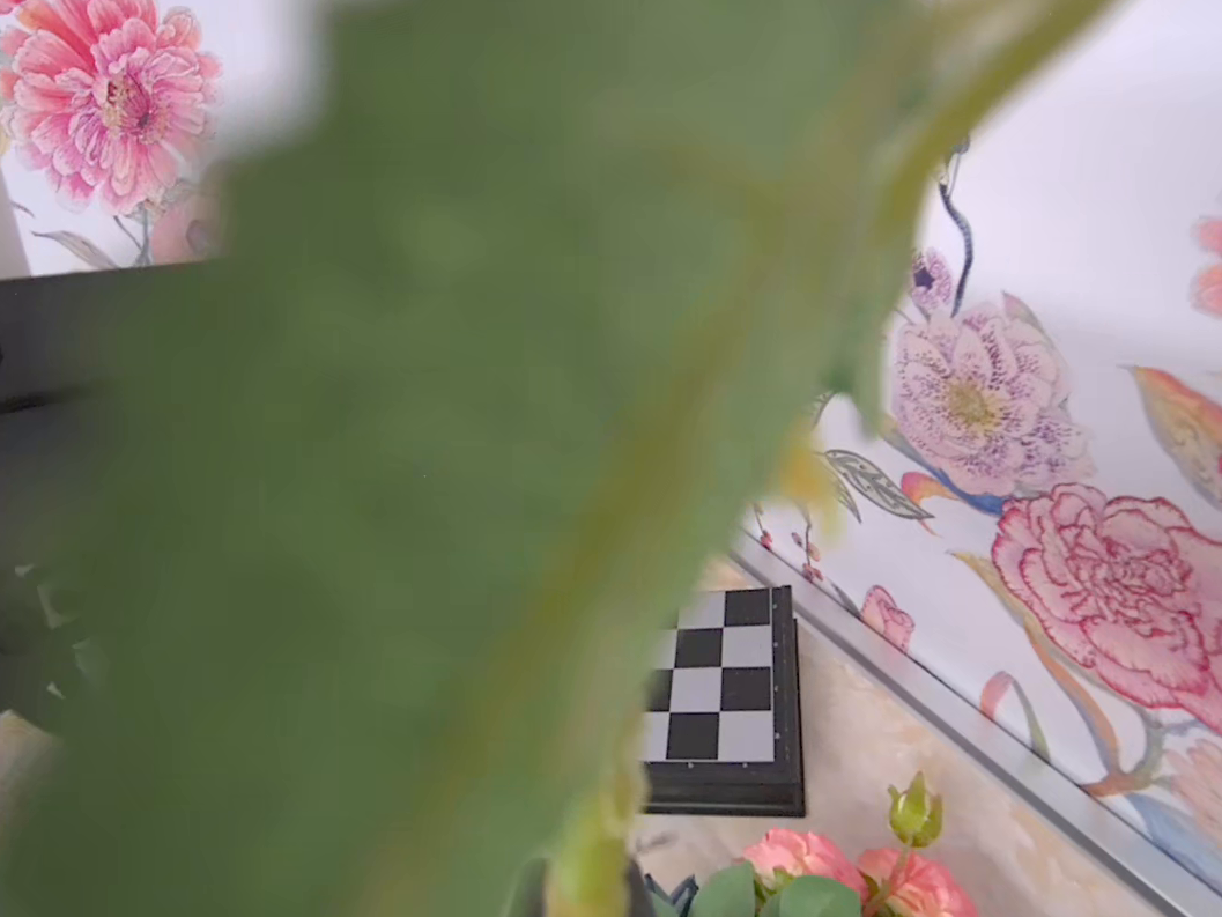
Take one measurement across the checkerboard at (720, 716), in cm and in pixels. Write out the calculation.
Real span ≈ 16.1 cm
Opposite edges: (714, 593), (725, 812)
Apparent span = √((725 - 714)² + (812 - 593)²) = 219 px
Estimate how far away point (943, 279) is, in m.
0.385
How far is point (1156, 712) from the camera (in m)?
0.400
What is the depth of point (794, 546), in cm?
66.1
